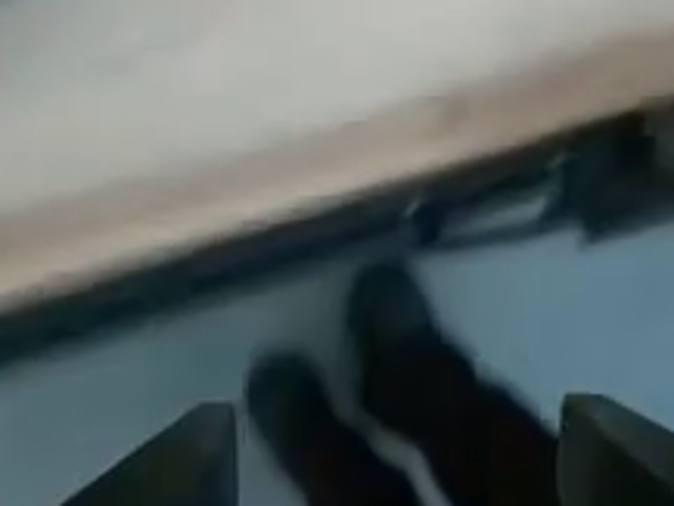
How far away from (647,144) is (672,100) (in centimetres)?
2.8

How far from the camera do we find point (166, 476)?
0.084 meters

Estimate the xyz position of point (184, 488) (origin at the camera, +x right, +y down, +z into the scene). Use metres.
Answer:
(-0.012, 0.019, 0.081)

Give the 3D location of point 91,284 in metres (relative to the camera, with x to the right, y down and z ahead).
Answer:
(-0.068, 0.009, 0.275)

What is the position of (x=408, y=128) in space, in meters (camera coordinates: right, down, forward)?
(0.021, -0.037, 0.300)

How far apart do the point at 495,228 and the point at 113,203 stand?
0.402 ft

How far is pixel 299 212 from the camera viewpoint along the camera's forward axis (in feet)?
0.966

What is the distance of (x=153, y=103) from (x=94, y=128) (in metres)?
0.017

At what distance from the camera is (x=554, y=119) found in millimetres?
320

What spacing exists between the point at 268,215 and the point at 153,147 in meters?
0.041

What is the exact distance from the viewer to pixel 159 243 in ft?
0.916

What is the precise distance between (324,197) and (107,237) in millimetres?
65

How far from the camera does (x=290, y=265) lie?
29.9cm

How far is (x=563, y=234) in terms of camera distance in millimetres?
313

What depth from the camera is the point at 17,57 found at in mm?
245

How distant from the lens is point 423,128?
0.302m

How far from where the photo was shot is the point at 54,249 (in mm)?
267

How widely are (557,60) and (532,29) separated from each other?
15mm
